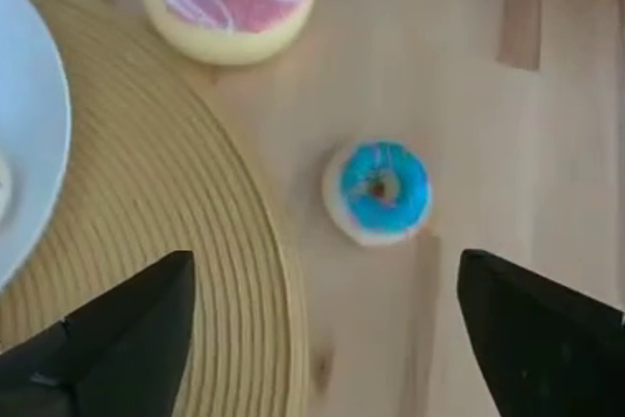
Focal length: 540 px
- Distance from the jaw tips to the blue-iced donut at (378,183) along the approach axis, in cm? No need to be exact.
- Roughly 13 cm
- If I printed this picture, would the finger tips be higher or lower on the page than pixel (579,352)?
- Higher
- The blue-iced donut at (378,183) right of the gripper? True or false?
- True
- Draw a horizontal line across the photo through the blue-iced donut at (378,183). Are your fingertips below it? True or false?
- True
